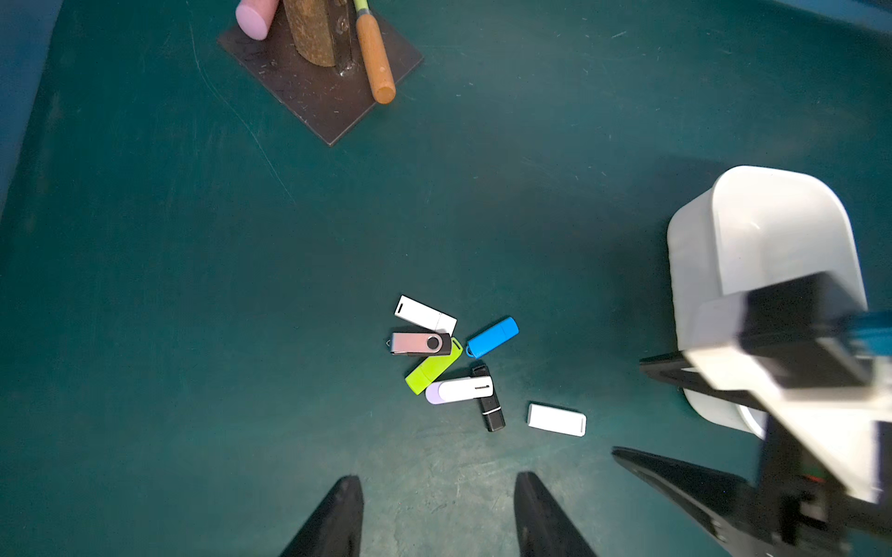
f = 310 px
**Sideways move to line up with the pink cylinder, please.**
163 mm to the left.

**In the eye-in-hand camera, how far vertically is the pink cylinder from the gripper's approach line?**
165 mm up.

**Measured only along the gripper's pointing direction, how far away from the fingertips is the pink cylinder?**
285 mm.

